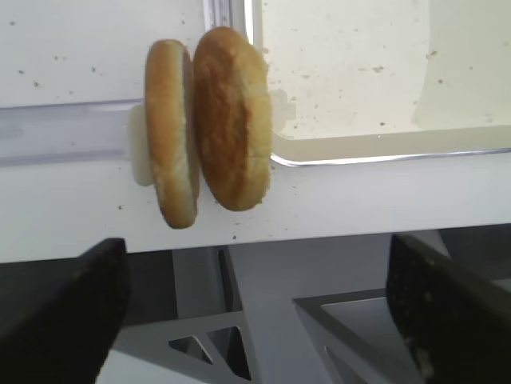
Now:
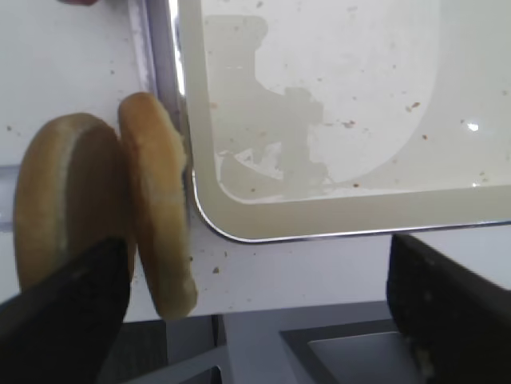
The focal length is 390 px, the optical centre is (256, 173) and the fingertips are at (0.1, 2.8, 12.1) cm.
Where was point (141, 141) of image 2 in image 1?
[234, 52]
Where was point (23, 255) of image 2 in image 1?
[155, 126]
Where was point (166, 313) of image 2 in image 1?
[245, 198]
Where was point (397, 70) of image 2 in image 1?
[418, 23]
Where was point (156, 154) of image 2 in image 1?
[248, 60]
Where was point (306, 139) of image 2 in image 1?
[343, 82]
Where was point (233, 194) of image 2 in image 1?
[278, 131]
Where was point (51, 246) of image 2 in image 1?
[176, 120]
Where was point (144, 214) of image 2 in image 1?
[231, 113]
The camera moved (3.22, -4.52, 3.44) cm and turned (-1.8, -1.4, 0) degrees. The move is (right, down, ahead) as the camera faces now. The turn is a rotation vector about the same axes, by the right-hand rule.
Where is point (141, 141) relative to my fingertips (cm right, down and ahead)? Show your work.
Same point in image 1: (234, 52)
Lens distortion: small
With the camera's turn undone = (234, 52) rotated by (1.8, 1.4, 0) degrees = (243, 39)
Shift in x = 243 - 141 = 102 px
Pixels from centre = 243 - 256 = -13 px
Depth = (focal length * move right - pixels from centre * move ahead) / shift = (390 * 3.22 - (-13) * 3.44) / 102 = (1255.8 - (-44.72)) / 102 = 1300.52 / 102 = 12.8 cm
Right of the camera = (x - centre x) * depth / focal length = (141 - 256) * 12.8 / 390 = -3.8 cm
Down from the camera = (y - centre y) * depth / focal length = (141 - 173) * 12.8 / 390 = -1.1 cm
Offset = (right, down, depth) - fingertips = (-3.8, -1.1, 12.8) - (0.1, 2.8, 12.1) = (-3.9, -3.9, 0.7) cm
Would closing now pinch that exact spot? no
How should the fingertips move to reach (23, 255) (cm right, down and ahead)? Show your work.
Same point in image 1: (155, 126)
Lens distortion: small
With the camera's turn undone = (155, 126) rotated by (1.8, 1.4, 0) degrees = (165, 114)
Shift in x = 165 - 23 = 142 px
Pixels from centre = 165 - 256 = -91 px
Depth = (focal length * move right - pixels from centre * move ahead) / shift = (390 * 3.22 - (-91) * 3.44) / 142 = (1255.8 - (-313.04)) / 142 = 1568.84 / 142 = 11.0 cm
Right of the camera = (x - centre x) * depth / focal length = (23 - 256) * 11.0 / 390 = -6.6 cm
Down from the camera = (y - centre y) * depth / focal length = (255 - 173) * 11.0 / 390 = 2.3 cm
Offset = (right, down, depth) - fingertips = (-6.6, 2.3, 11.0) - (0.1, 2.8, 12.1) = (-6.7, -0.5, -1.1) cm
Would closing now pinch that exact spot? no
